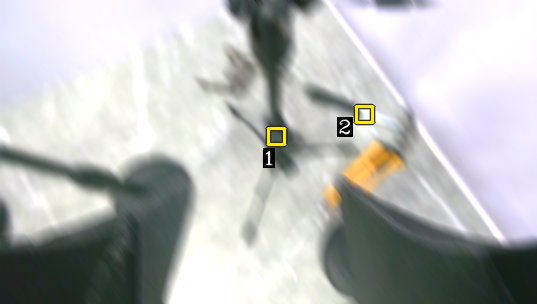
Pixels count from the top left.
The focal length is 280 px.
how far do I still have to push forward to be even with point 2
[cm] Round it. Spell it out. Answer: twenty-two centimetres
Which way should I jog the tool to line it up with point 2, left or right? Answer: right
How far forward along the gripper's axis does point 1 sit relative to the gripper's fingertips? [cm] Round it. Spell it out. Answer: nine centimetres
